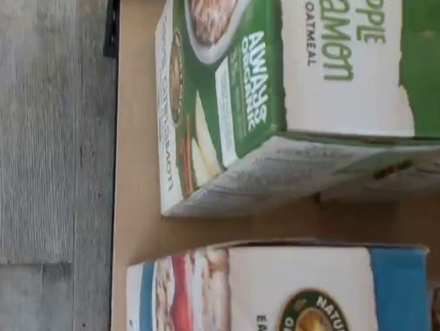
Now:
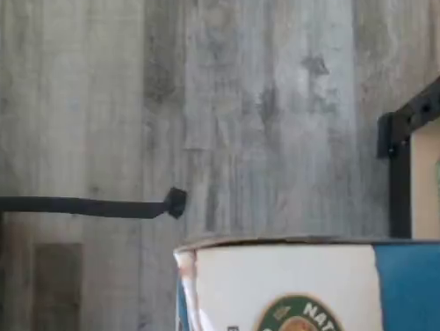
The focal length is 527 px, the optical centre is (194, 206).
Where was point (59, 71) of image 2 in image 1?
out of view
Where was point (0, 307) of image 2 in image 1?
out of view
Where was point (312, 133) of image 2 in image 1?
[12, 15]
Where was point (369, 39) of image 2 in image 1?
out of view
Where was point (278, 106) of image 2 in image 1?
out of view
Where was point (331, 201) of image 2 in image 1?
[36, 111]
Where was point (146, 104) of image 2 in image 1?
out of view
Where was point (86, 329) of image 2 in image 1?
out of view
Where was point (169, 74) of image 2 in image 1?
out of view
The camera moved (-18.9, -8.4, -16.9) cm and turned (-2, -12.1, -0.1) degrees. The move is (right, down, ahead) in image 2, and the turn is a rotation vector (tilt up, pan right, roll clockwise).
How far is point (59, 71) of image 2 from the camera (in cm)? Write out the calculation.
Match in image 1: out of view, so can't triangulate
Estimated depth ≈ 63.0 cm
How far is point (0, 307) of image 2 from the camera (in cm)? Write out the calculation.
Match in image 1: out of view, so can't triangulate
Estimated depth ≈ 60.2 cm
